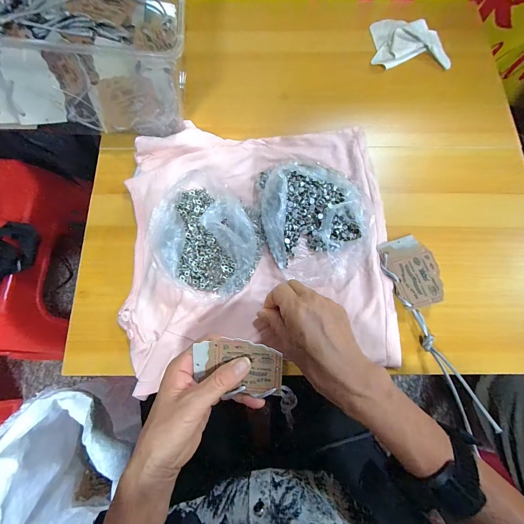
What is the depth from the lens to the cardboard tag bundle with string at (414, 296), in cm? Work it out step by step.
Opposite edges: (395, 239), (495, 433)
Physical span across the line of sight ≈ 24.6 cm
Span in pixels = √((495 - 395)² + (433 - 239)²) = 218 px
Focal length ≈ 270 px
Distance = focal length × physical span / span in pixels = 270 × 24.6 / 218 = 30.5 cm
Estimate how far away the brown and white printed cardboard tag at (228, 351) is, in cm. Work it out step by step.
Opposite edges: (193, 368), (282, 368)
Physical span across the line of sight ≈ 8.6 cm
Span in pixels = 282 - 193 = 89 px
Distance = focal length × physical span / span in pixels = 270 × 8.6 / 89 = 26.1 cm
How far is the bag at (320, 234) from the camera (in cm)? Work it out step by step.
Opposite edges: (313, 164), (313, 288)
Physical span across the line of sight ≈ 15.1 cm
Span in pixels = 288 - 164 = 124 px
Distance = focal length × physical span / span in pixels = 270 × 15.1 / 124 = 32.9 cm
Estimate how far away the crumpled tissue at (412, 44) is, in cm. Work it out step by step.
Opposite edges: (370, 61), (451, 61)
Physical span across the line of sight ≈ 12.7 cm
Span in pixels = 451 - 370 = 81 px
Distance = focal length × physical span / span in pixels = 270 × 12.7 / 81 = 42.3 cm
